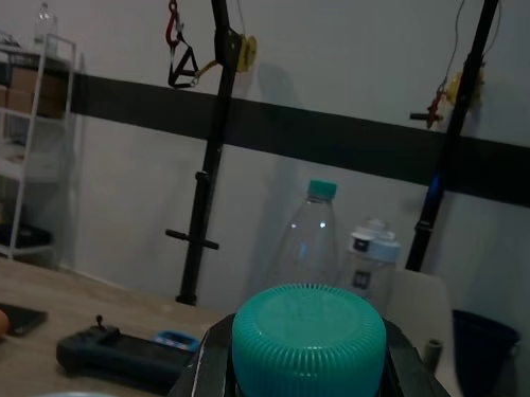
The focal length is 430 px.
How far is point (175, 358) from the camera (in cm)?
54.6
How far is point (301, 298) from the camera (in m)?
0.085
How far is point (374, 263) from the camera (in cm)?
48.7
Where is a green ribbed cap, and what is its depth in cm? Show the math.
Pixel: (307, 341)
Opposite edges: (232, 357), (384, 357)
Apparent span = 384 - 232 = 152 px
Physical span ≈ 2.6 cm
Distance = focal length * physical span / apparent span = 430 * 2.6 / 152 = 7.4 cm
